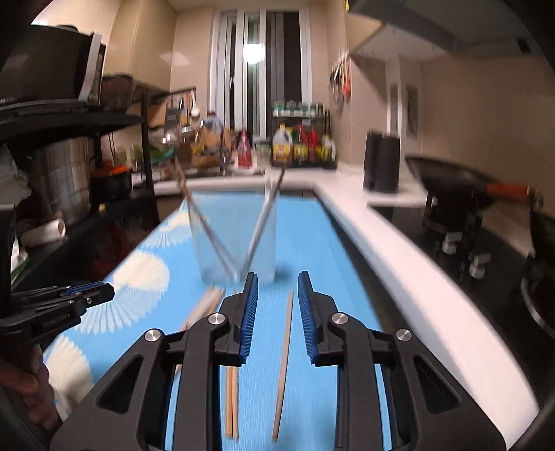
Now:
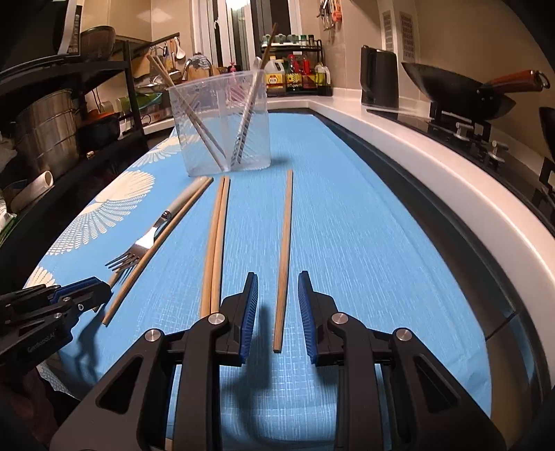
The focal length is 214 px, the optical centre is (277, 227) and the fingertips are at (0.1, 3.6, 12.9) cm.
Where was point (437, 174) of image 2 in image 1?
[411, 305]
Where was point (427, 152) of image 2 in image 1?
[407, 282]
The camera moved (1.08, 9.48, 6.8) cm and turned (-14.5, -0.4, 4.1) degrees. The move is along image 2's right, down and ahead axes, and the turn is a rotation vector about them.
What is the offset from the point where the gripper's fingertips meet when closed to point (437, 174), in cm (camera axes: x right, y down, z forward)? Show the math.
Match in image 1: (411, 305)
Lens distortion: too large to triangulate
Estimated depth ≈ 18.9 cm
Right of the camera ≈ 18.4 cm
Down from the camera ≈ -6.1 cm
From the fingertips = (right, down, depth) − fingertips = (18.4, -6.1, 18.9) − (0.1, 3.6, 12.9) = (18.3, -9.7, 6.0) cm
Is that point where the fingertips would close? no
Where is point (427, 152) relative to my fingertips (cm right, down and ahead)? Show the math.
Match in image 1: (407, 282)
Lens distortion: too large to triangulate
Estimated depth ≈ 21.1 cm
Right of the camera ≈ 19.3 cm
Down from the camera ≈ -9.6 cm
From the fingertips = (right, down, depth) − fingertips = (19.3, -9.6, 21.1) − (0.1, 3.6, 12.9) = (19.2, -13.2, 8.2) cm
Is that point where the fingertips would close? no
